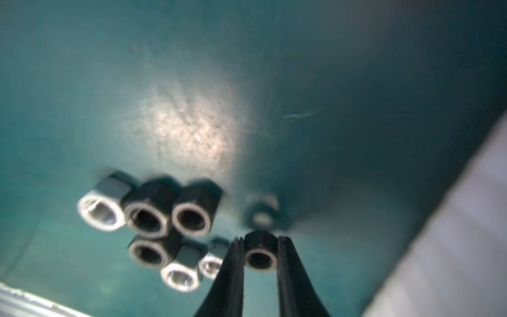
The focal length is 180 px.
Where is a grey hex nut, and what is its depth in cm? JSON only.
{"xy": [261, 242], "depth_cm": 8.6}
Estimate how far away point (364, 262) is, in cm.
10.8
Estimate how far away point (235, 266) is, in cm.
7.3
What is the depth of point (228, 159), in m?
0.09
